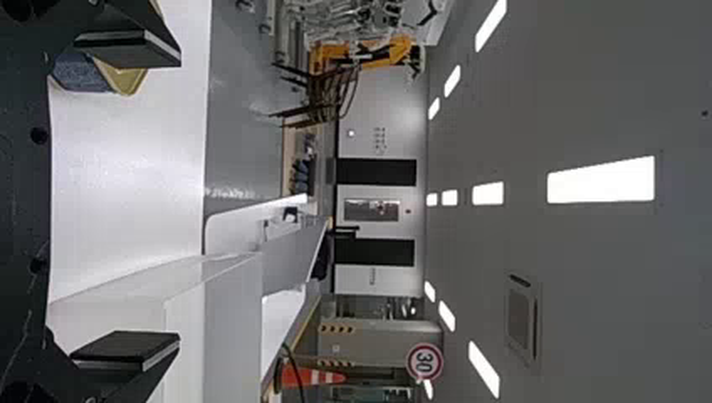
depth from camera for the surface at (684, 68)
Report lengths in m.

1.868 m

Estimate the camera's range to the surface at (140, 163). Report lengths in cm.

41.6 cm

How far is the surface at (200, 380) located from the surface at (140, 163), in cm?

34.5 cm

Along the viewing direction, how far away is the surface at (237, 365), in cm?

55.4 cm

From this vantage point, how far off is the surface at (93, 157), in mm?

344 mm

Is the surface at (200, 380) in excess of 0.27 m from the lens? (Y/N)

Y

